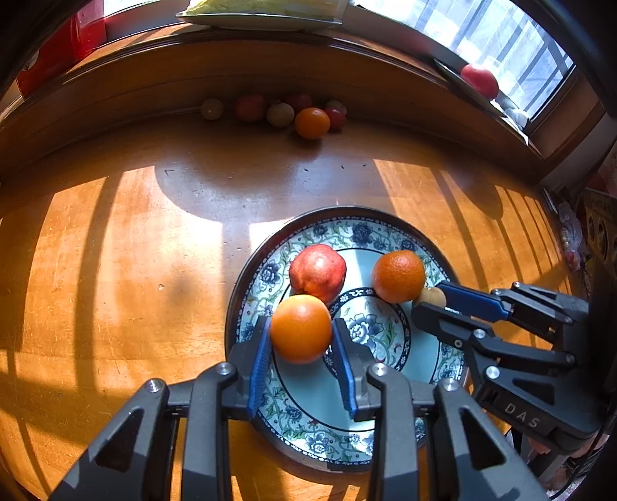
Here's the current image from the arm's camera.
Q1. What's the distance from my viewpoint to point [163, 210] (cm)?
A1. Close to 15.3 cm.

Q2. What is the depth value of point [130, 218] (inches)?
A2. 5.7 in from the camera.

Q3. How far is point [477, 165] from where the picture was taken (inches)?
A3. It's 11.9 in away.

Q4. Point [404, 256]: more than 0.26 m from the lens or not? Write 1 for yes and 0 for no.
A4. 0

